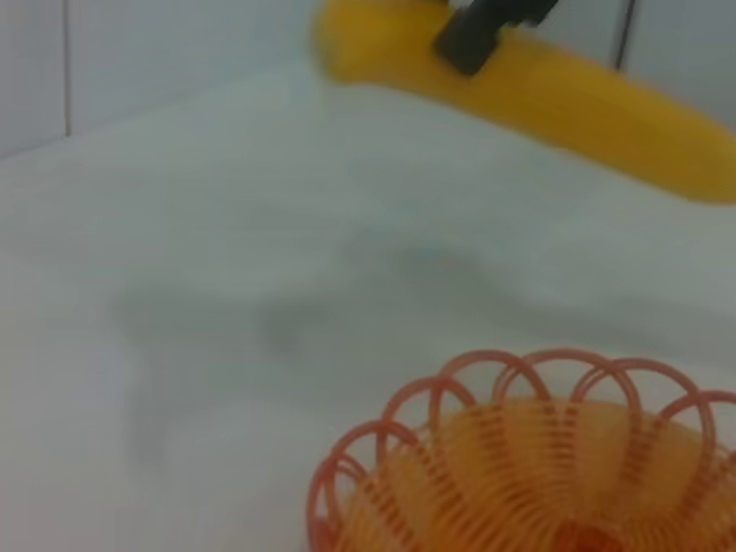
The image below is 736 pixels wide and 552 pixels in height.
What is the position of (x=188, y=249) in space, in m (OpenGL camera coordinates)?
(-0.092, 0.013, -0.580)

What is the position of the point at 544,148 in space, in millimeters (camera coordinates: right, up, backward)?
(125, 91, -816)

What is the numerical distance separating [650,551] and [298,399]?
0.149m

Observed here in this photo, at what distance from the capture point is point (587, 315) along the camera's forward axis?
0.555 m

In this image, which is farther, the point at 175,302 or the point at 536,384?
the point at 175,302

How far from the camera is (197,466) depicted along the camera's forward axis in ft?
1.311

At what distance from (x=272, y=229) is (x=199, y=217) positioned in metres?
0.042

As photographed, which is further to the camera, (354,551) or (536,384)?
(536,384)

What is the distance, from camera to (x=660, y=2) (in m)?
0.960

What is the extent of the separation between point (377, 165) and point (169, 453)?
377 millimetres

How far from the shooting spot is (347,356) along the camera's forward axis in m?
0.489

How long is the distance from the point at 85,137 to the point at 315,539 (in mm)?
498

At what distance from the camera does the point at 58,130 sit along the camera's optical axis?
2.377 ft

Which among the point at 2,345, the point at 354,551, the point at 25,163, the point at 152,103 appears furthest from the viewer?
the point at 152,103

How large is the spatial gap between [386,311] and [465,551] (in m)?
0.200

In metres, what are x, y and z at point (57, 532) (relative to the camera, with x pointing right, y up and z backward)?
(-0.098, -0.081, -0.358)

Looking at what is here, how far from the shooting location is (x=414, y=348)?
501mm

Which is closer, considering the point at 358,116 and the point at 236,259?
the point at 236,259

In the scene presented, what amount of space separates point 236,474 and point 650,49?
69.5 centimetres

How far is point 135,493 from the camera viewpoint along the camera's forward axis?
382 millimetres

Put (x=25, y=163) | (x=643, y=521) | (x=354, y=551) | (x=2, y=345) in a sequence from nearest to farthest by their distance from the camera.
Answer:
(x=354, y=551)
(x=643, y=521)
(x=2, y=345)
(x=25, y=163)

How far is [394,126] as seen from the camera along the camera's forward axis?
840 mm

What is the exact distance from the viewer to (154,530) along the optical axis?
14.31 inches
